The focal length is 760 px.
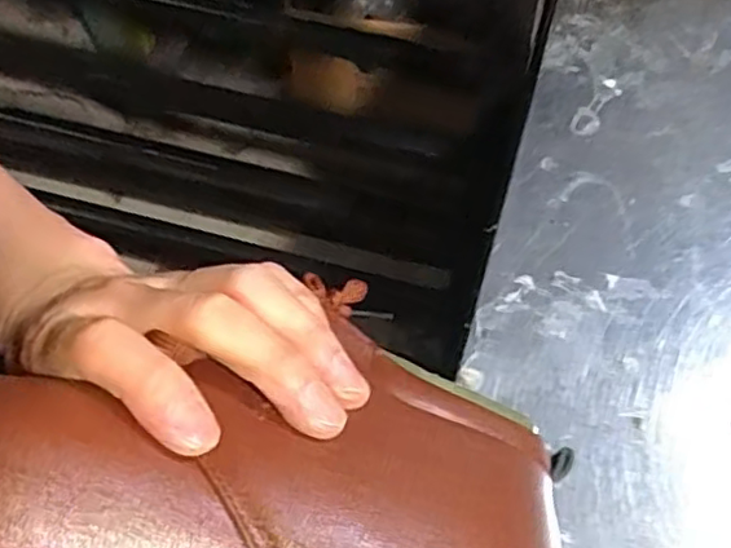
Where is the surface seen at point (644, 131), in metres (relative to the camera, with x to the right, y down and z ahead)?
(0.170, -0.087, 0.447)

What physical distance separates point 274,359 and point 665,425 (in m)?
0.20

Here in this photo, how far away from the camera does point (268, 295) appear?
270mm

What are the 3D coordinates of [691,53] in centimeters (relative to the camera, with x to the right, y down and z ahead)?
(21.4, -14.5, 47.7)

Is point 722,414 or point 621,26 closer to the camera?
point 722,414

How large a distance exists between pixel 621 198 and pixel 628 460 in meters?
0.15

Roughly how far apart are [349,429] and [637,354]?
0.562ft

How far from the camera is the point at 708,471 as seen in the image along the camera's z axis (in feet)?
1.07

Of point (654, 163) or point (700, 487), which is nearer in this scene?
point (700, 487)

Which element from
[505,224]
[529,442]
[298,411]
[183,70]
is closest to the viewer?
[298,411]

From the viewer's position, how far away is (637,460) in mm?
333

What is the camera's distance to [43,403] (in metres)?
0.22

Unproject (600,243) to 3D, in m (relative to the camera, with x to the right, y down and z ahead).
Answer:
(0.126, -0.016, 0.397)

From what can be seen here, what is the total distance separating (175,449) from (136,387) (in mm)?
22

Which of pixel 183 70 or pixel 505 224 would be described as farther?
pixel 183 70

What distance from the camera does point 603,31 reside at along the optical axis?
50.1cm

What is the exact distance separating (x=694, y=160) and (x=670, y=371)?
0.457 ft

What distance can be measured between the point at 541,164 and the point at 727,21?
19.0 cm

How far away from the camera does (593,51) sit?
489 mm

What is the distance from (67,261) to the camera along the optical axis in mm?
351

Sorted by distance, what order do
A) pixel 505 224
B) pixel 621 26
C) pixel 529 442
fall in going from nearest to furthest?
1. pixel 529 442
2. pixel 505 224
3. pixel 621 26

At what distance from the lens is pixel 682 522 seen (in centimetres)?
31.5

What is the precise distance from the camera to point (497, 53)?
54.7 centimetres
